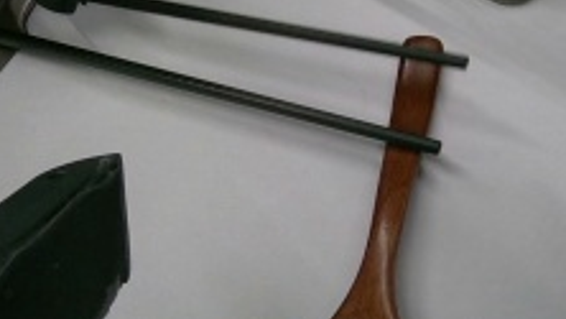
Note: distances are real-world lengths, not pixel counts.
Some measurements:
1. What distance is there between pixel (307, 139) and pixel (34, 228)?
5.3 inches.
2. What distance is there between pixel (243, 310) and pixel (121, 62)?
4.9 inches.
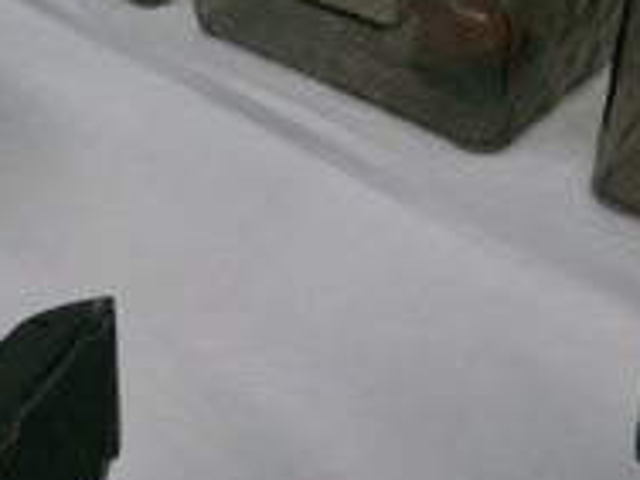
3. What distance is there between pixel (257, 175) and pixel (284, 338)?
2.7 inches.
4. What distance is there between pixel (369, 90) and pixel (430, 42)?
1.4 inches.
